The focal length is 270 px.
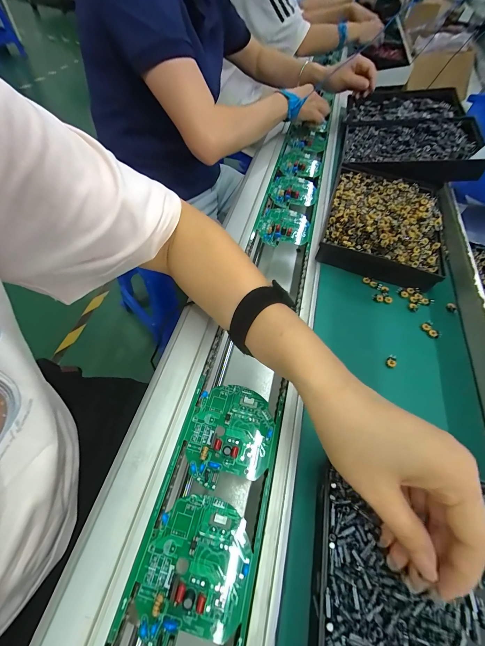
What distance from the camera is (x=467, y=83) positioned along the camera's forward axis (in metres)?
1.140

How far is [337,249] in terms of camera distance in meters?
0.366

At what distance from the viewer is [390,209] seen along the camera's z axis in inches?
17.09

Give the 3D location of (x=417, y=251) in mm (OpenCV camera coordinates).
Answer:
(241, -99, 377)

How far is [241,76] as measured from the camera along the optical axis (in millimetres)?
1100

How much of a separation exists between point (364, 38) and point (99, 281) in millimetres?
1239

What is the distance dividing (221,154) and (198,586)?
55.3 cm

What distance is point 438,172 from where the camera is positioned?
0.463 metres

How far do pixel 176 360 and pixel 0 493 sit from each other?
18.9cm

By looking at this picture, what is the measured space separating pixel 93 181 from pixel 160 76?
34.6cm

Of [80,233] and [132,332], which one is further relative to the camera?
[132,332]

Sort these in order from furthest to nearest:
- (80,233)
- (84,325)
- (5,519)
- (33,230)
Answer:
(84,325) → (5,519) → (80,233) → (33,230)

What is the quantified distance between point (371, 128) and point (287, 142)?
0.580ft

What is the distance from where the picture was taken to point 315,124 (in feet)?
2.030

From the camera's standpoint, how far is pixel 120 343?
1.174 m

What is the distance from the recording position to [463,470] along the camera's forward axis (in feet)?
0.493

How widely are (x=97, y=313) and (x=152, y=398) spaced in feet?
3.371

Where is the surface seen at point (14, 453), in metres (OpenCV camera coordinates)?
(-0.206, 0.119, 0.248)

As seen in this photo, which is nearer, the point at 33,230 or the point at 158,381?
the point at 33,230

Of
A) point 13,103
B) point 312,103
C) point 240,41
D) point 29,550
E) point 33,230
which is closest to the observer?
point 13,103

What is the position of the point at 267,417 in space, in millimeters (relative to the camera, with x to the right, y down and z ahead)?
(26, 99, 286)

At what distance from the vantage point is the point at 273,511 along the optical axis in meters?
0.239

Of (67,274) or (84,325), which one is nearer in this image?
(67,274)
